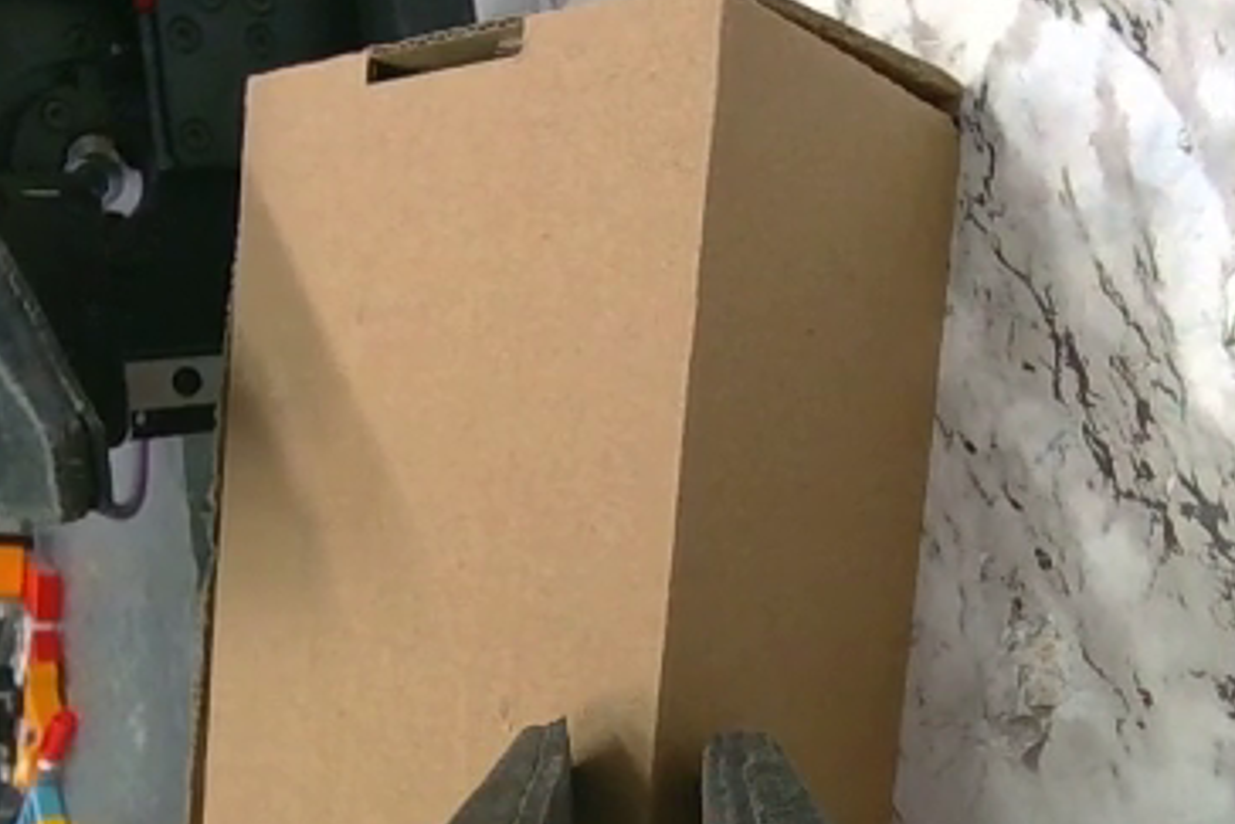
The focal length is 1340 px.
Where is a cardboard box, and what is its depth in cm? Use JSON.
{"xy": [592, 269], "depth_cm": 14.9}
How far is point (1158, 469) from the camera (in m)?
0.148
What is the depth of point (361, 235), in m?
0.174
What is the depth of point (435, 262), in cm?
16.5
